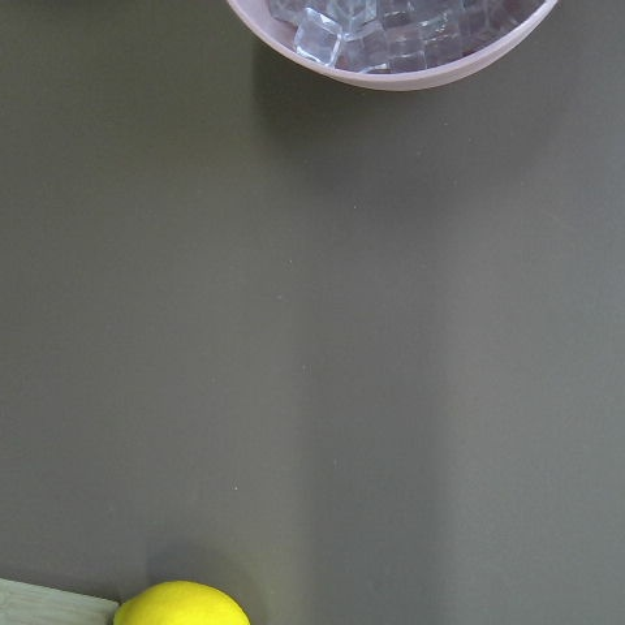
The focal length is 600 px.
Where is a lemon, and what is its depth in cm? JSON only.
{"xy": [171, 602], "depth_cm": 38.0}
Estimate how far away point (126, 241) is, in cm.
40.8
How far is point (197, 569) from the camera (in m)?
0.410
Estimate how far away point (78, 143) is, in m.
0.411
